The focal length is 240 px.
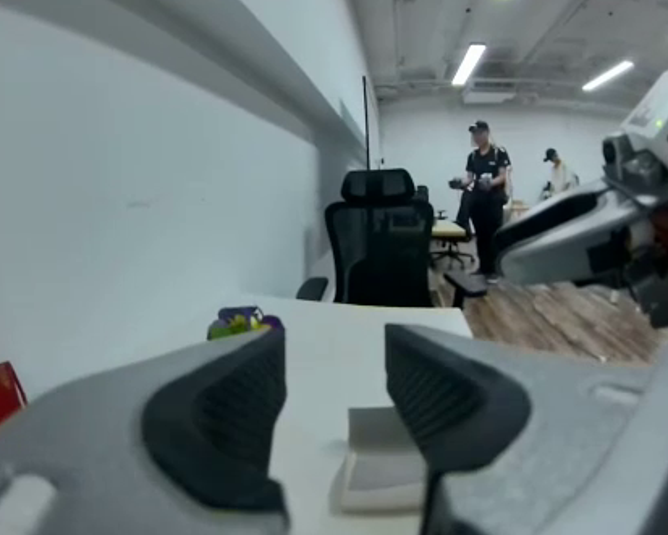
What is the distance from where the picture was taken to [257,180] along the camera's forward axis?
71.8cm

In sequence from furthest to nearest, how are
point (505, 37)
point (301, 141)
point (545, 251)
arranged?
point (505, 37) → point (301, 141) → point (545, 251)

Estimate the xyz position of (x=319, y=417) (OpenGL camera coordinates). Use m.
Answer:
(-0.017, -0.199, -0.311)

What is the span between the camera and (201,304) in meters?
0.55

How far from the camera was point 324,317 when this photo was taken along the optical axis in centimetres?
56.8

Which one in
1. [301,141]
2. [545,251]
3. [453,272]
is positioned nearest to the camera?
[545,251]

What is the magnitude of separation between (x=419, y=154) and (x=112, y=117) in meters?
4.09

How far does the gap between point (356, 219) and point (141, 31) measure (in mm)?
976

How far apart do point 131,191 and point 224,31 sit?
44.0cm

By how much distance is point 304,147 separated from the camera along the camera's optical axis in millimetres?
1044

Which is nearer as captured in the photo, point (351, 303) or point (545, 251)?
point (545, 251)

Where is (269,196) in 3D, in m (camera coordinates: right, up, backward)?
(-0.223, 0.240, -0.794)

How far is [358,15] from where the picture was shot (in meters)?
1.59

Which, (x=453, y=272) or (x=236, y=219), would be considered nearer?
(x=236, y=219)

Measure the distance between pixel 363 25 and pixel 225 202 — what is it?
2.65 meters

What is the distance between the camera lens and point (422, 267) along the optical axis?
41.56 inches

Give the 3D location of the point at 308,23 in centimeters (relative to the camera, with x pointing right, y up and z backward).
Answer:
(-8.8, 87.4, -60.5)

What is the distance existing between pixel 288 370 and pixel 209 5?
2.375ft

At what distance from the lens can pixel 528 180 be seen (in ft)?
11.09

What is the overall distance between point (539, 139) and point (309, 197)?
4584mm

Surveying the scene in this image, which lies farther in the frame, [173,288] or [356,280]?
[356,280]

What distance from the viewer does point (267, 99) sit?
692mm

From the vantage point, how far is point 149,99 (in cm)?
31.4
